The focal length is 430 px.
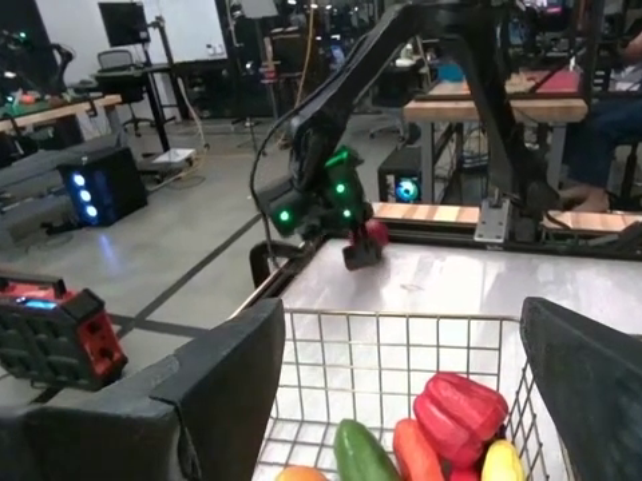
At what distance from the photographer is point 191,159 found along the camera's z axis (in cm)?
404.4

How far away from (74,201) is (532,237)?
3.301 meters

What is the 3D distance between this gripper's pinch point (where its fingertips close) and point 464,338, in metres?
0.484

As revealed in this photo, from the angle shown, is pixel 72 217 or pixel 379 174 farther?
pixel 72 217

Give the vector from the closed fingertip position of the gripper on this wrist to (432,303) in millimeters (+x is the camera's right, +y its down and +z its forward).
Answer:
(143, 73, 513)

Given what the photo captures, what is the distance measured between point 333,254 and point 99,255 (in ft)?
8.118

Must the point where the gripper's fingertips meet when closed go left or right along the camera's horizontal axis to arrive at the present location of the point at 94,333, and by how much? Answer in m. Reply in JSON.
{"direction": "left", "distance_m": 0.862}

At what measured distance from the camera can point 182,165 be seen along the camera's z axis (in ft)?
13.000

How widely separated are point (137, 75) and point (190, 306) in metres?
2.327

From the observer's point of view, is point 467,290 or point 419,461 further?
point 467,290

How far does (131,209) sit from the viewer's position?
3435 mm

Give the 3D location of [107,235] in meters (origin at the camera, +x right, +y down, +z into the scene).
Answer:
(-1.445, -0.031, 3.098)

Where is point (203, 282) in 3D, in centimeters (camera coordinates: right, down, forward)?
(-62.0, 22.7, 239.3)

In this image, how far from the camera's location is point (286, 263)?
74.6cm

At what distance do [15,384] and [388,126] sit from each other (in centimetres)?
392.9

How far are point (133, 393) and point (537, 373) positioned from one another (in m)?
0.081

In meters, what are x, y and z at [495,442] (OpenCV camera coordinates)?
(0.147, 0.171, 0.348)

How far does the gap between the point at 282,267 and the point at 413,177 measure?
1579mm

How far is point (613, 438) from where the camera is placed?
68 millimetres

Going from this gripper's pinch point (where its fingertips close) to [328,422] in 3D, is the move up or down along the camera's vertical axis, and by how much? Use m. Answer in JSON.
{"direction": "down", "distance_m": 0.175}

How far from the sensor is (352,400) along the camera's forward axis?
0.486 meters

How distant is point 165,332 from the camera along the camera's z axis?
80.44 inches

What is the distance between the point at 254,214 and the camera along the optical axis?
314.9 cm

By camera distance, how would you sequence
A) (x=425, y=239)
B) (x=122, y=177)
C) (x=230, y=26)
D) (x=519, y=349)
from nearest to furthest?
(x=519, y=349), (x=425, y=239), (x=122, y=177), (x=230, y=26)

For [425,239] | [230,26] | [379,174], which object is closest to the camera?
[425,239]

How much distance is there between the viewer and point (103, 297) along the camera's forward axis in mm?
2377

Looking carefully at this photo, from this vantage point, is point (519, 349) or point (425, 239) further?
point (425, 239)
